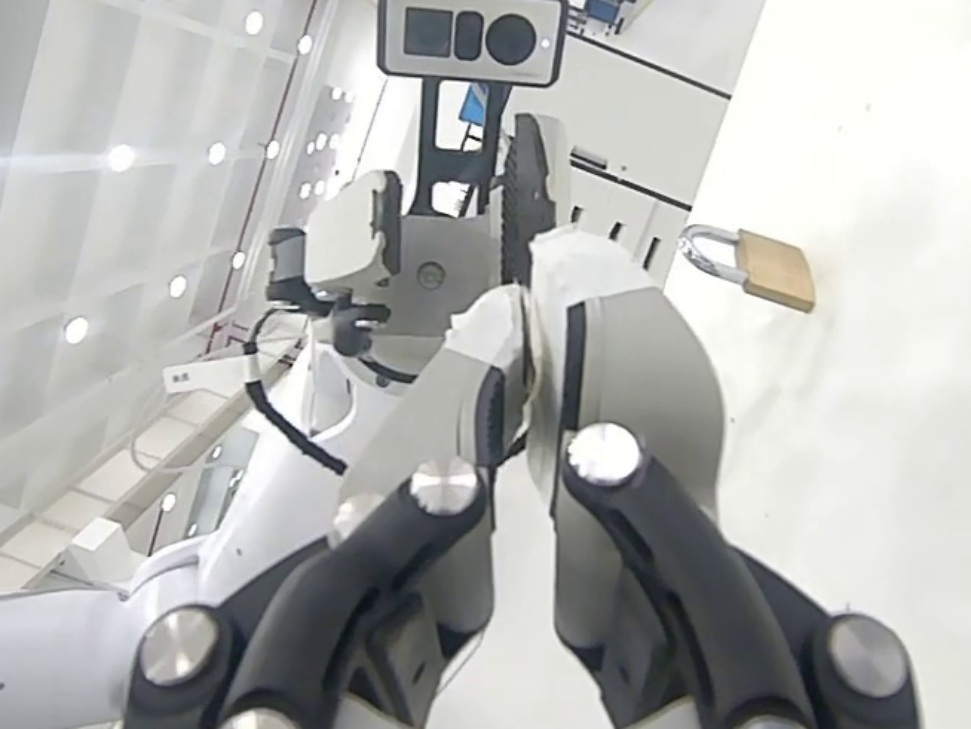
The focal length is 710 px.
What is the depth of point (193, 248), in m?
5.961
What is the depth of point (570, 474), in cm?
8.5
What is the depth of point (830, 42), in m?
0.394
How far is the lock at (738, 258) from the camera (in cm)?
32.5
